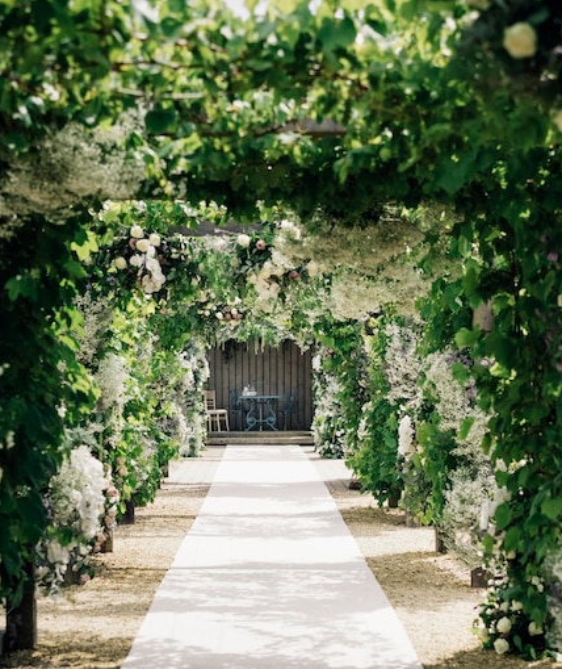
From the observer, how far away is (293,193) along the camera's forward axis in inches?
212

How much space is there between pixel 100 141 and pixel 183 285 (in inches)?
204

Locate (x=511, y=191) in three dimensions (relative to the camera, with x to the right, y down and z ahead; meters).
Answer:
(0.95, -0.59, 4.85)

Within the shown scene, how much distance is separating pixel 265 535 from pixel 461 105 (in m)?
7.11

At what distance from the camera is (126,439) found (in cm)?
947

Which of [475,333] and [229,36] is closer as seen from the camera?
[229,36]

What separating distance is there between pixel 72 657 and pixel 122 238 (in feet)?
12.6

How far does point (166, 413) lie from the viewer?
13037mm

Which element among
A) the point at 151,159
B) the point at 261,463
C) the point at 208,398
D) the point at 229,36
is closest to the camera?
the point at 229,36

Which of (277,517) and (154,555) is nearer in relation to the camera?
(154,555)

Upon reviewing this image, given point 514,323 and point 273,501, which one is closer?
point 514,323

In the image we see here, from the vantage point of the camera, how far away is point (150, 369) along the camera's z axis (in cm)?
1195

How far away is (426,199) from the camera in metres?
5.46

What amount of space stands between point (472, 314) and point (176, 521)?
18.9ft

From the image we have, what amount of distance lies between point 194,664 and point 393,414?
216 inches

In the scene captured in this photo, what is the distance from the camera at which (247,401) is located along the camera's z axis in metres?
26.5

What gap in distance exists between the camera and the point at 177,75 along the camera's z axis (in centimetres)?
387

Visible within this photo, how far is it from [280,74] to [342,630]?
372 centimetres

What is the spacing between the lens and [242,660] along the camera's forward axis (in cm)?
577

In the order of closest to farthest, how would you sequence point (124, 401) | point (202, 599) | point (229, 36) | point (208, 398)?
1. point (229, 36)
2. point (202, 599)
3. point (124, 401)
4. point (208, 398)

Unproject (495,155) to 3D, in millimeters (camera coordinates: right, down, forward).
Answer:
(823, -684, 4512)

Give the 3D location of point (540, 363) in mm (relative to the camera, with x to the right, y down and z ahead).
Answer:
(1138, 127, 5146)

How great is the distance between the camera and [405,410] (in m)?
10.2
